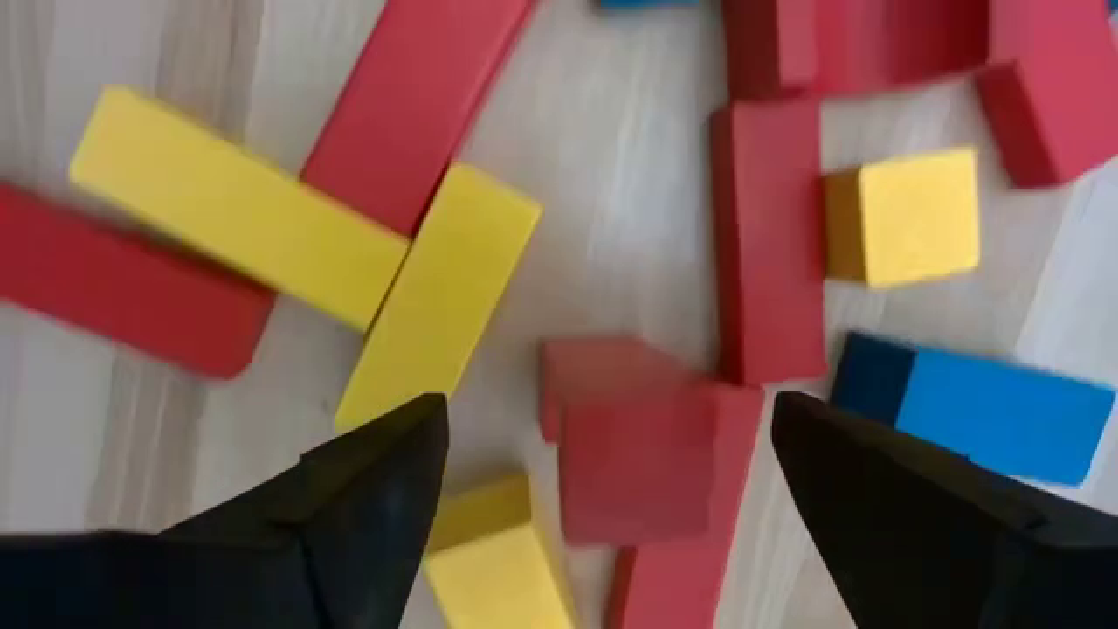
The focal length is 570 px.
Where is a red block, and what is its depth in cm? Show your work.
Location: (149, 297)
Edges: (101, 335), (139, 237)
Span in the image = √((139 − 101)² + (335 − 237)²) = 105 px
True span ≈ 2.6 cm
Depth = focal length × true span / span in the image = 570 × 2.6 / 105 = 14.1 cm
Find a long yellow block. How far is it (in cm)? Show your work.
Location: (491, 565)
Edges: (433, 590), (547, 550)
Span in the image = √((547 − 433)² + (590 − 550)²) = 121 px
True span ≈ 3.0 cm
Depth = focal length × true span / span in the image = 570 × 3.0 / 121 = 14.1 cm
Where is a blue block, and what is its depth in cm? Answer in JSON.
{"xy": [1007, 413], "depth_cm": 14.9}
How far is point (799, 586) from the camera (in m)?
0.185
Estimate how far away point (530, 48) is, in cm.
14.7
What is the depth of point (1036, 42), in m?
0.148
